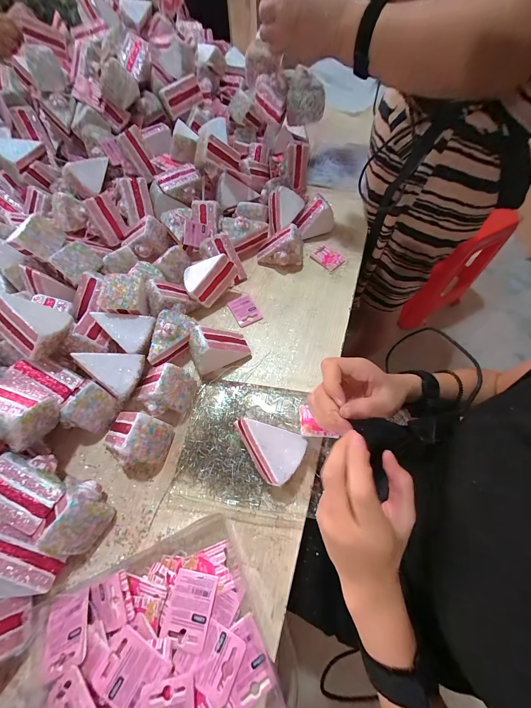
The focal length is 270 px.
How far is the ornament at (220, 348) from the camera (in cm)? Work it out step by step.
Edges: (189, 351), (250, 351)
Real size ≈ 9.4 cm
Size in the image = 250 − 189 = 61 px
Distance from the camera = focal length × real size ÷ size in the image = 270 × 9.4 ÷ 61 = 41.6 cm
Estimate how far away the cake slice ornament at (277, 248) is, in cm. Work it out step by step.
Edges: (292, 224), (292, 272)
Real size ≈ 9.3 cm
Size in the image = 272 − 224 = 48 px
Distance from the camera = focal length × real size ÷ size in the image = 270 × 9.3 ÷ 48 = 52.3 cm
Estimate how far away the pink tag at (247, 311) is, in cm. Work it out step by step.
Edges: (237, 297), (252, 324)
Real size ≈ 5.6 cm
Size in the image = √((252 − 237)² + (324 − 297)²) = 31 px
Distance from the camera = focal length × real size ÷ size in the image = 270 × 5.6 ÷ 31 = 48.8 cm
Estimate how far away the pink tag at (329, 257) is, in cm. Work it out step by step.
Edges: (316, 249), (339, 267)
Real size ≈ 5.8 cm
Size in the image = √((339 − 316)² + (267 − 249)²) = 29 px
Distance from the camera = focal length × real size ÷ size in the image = 270 × 5.8 ÷ 29 = 54.0 cm
